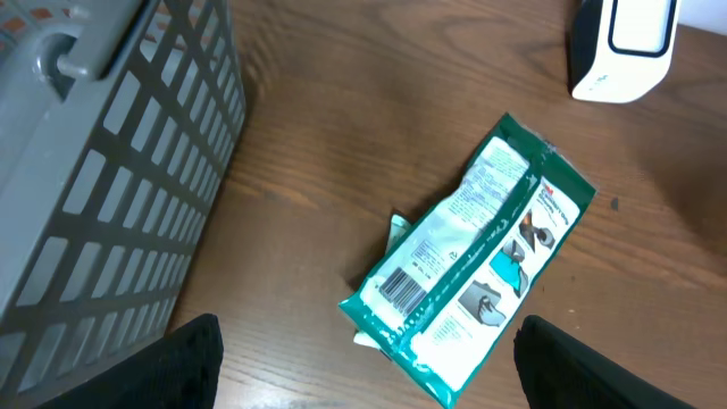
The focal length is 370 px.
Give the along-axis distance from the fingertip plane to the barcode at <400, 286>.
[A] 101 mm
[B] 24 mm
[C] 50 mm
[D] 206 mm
[D]

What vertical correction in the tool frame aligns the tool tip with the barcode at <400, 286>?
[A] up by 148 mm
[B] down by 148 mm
[B]

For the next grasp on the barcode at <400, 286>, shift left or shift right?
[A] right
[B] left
[A]

